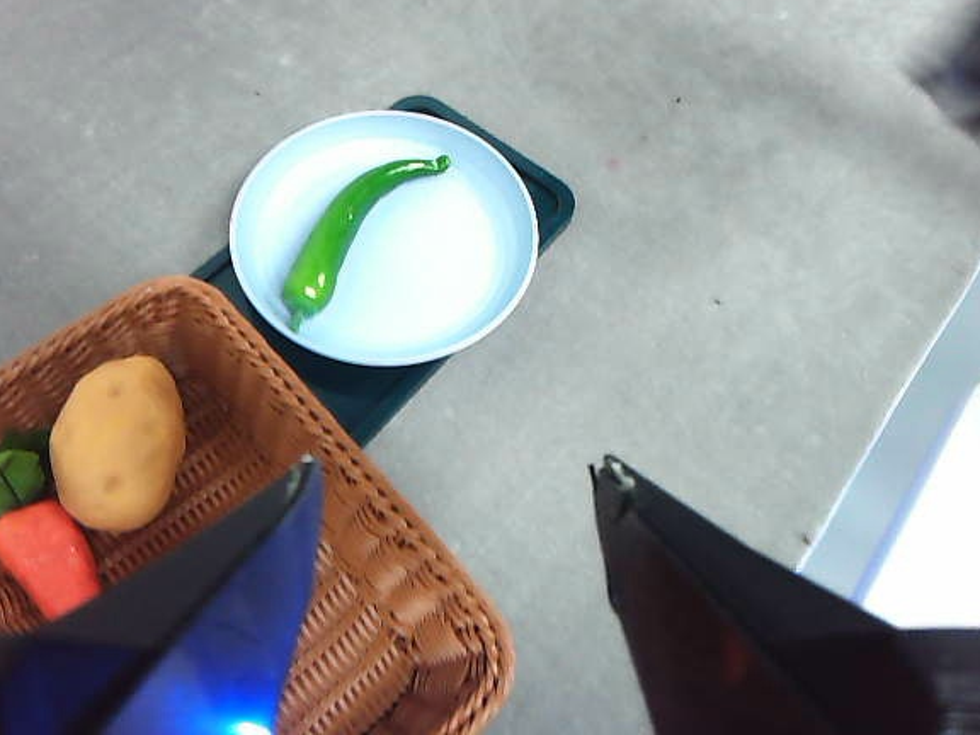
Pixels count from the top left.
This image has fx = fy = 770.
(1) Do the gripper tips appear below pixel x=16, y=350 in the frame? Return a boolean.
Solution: true
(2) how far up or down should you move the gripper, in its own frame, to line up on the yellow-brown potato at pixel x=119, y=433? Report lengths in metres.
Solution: 0.113 m down
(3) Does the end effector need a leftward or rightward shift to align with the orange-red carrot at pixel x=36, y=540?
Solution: left
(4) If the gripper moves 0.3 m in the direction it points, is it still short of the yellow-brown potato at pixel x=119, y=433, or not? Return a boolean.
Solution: false
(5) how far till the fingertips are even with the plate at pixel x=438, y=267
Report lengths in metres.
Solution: about 0.397 m
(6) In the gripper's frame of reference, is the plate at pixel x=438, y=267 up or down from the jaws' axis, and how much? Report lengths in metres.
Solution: 0.073 m down
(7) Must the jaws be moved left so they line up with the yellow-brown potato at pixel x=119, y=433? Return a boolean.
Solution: true
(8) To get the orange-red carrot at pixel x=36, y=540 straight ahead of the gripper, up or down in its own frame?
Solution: down
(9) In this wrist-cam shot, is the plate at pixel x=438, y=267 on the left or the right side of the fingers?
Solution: left
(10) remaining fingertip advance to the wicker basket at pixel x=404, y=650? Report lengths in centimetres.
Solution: about 21.3 cm
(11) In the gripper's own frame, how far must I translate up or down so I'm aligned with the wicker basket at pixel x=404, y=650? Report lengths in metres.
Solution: 0.227 m down
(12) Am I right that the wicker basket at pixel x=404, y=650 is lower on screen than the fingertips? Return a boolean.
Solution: true
